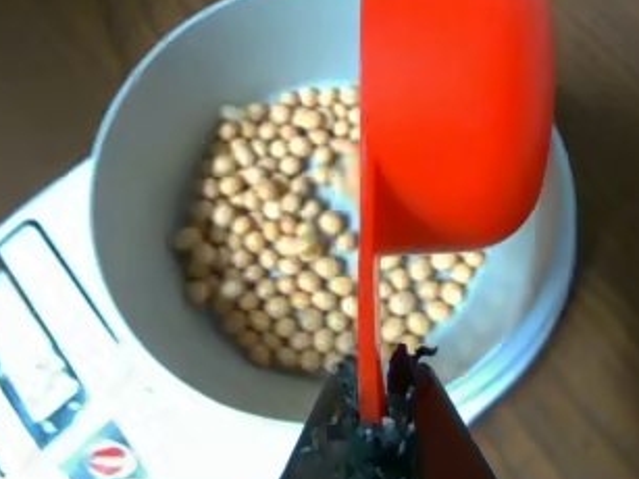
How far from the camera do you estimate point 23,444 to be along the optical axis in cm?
23.1

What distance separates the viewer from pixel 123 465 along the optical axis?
0.22 meters

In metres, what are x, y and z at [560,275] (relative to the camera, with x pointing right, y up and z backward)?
(0.076, -0.011, -0.208)

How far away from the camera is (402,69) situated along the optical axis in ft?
0.32

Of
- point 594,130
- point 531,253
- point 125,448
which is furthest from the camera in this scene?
point 594,130

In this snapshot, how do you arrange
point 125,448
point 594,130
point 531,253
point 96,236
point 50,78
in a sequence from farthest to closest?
point 50,78
point 594,130
point 125,448
point 531,253
point 96,236

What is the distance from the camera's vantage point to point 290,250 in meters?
0.21

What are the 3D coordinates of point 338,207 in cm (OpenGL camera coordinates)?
(0.6, 1.0, -20.9)

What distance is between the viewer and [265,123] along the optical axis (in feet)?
0.70

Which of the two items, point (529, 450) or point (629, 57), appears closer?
point (529, 450)

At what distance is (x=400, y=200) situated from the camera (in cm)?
10.3

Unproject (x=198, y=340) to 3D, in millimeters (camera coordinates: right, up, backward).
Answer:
(-32, -27, -190)

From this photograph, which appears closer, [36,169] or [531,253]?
[531,253]

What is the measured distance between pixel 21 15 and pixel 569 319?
0.843 feet

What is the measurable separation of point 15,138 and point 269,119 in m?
0.12

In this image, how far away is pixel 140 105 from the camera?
186 mm

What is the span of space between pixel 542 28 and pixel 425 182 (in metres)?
0.03

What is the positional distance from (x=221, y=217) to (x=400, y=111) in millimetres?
117

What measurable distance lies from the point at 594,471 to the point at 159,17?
9.54 inches

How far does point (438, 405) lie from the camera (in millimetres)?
79

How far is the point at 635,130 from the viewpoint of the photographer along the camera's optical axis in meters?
0.25

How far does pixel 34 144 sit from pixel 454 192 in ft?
0.73

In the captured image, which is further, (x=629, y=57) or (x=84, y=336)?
(x=629, y=57)
